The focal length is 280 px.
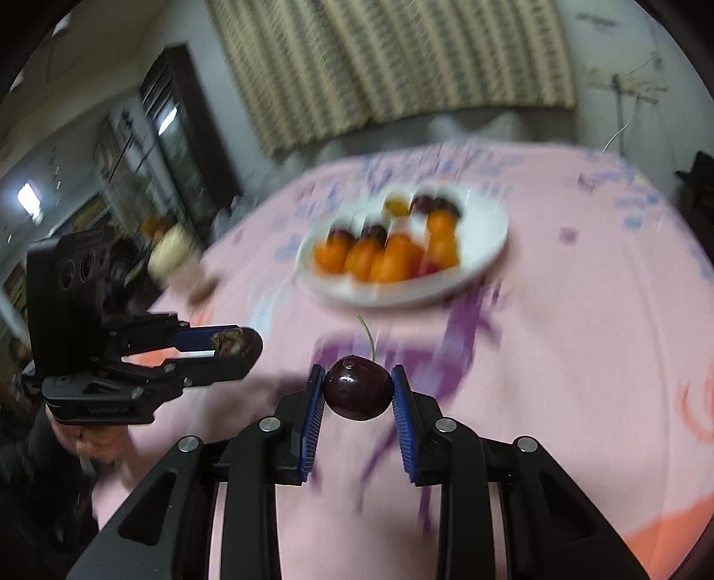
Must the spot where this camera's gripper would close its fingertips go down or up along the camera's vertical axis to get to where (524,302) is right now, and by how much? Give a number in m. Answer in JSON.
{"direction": "up", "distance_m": 0.038}

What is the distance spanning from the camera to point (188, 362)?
13.2 centimetres

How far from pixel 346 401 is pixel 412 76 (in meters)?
1.07

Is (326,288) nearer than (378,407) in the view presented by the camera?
No

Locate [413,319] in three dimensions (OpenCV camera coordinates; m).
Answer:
(0.048, 0.013, 0.241)

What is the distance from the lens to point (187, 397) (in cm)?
25.9

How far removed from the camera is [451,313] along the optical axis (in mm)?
231

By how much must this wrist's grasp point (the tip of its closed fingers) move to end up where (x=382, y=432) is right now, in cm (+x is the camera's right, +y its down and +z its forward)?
(1.5, 5.3, 4.6)

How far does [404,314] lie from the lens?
0.25 metres

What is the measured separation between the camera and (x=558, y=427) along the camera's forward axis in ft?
0.42

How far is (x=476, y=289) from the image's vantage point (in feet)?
0.79

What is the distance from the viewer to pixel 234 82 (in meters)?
0.96

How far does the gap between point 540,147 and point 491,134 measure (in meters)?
0.46

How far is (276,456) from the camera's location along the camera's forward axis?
0.225 ft

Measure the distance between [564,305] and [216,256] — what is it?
0.61 meters

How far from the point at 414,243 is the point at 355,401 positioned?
19.7 cm

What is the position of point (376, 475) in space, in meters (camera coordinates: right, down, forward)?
(0.012, 0.111, 0.154)

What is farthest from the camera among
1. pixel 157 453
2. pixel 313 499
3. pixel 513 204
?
pixel 513 204

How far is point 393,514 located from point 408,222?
0.34 meters

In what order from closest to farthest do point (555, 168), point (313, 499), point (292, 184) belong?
point (313, 499), point (555, 168), point (292, 184)

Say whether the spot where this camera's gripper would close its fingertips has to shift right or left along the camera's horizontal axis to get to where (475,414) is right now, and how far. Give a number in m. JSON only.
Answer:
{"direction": "right", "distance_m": 0.077}

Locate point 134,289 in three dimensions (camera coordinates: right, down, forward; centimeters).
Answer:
(-319.6, -20.5, 294.4)

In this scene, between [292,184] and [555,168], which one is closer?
[555,168]

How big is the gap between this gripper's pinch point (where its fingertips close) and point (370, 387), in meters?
0.02

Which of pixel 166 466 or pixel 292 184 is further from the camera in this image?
pixel 292 184

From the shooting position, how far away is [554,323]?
0.18m

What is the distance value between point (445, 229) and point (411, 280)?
8.8cm
